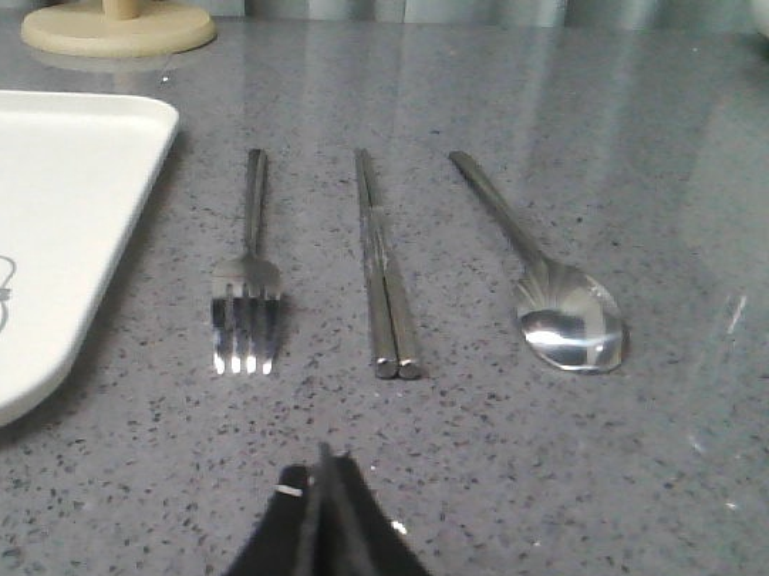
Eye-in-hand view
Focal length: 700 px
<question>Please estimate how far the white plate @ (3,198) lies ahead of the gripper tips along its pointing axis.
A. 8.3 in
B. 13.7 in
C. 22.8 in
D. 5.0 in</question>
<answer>A. 8.3 in</answer>
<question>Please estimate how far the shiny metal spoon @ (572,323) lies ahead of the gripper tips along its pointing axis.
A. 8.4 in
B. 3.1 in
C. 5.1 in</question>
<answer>C. 5.1 in</answer>
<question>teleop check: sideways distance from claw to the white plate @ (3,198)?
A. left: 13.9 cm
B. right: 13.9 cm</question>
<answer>A. left: 13.9 cm</answer>
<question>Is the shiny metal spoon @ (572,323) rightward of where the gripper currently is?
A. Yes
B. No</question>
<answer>A. Yes</answer>
